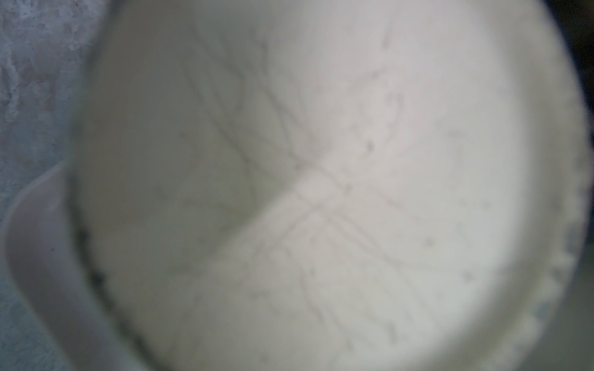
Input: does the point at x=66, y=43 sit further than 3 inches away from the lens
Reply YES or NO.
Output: YES
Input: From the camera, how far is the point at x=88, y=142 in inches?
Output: roughly 4.6 inches
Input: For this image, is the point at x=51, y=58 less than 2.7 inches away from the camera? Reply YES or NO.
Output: NO
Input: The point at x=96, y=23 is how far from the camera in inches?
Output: roughly 4.7 inches
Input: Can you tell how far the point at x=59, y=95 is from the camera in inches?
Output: roughly 4.6 inches
